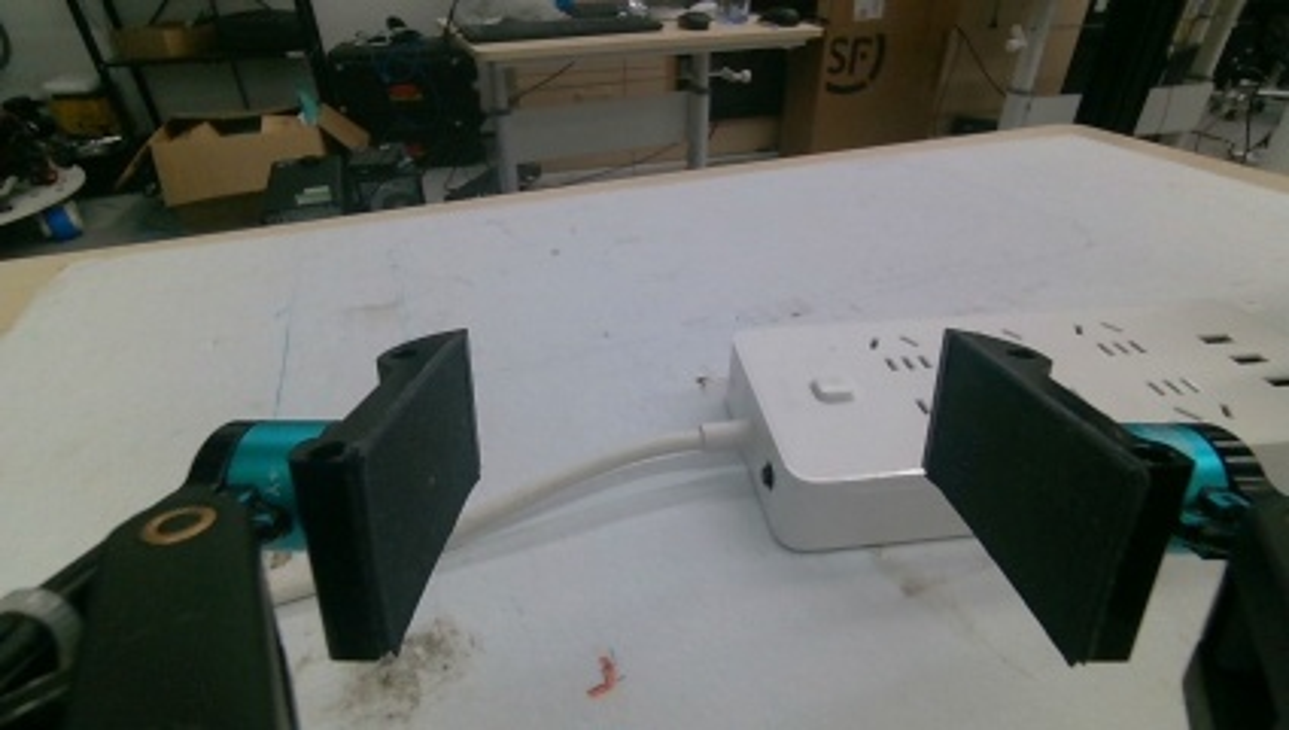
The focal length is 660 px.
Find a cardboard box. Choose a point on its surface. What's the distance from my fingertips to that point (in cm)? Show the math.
Where the fingertips would meet: at (701, 408), depth ≈ 11.4 cm
Cardboard box: at (861, 74), depth ≈ 247.5 cm
Ahead = object depth − fingertip depth = 247.5 − 11.4 = 236.1 cm
Right of the fingertips ≈ 80.6 cm
Down from the fingertips ≈ -110.2 cm
Distance = √(ahead² + right² + down²) = √(236.1² + 80.6² + (-110.2)²) = 272.7 cm
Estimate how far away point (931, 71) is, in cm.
255.8
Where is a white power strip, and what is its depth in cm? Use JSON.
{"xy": [1184, 363], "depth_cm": 23.7}
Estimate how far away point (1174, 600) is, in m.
0.19
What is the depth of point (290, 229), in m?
0.43
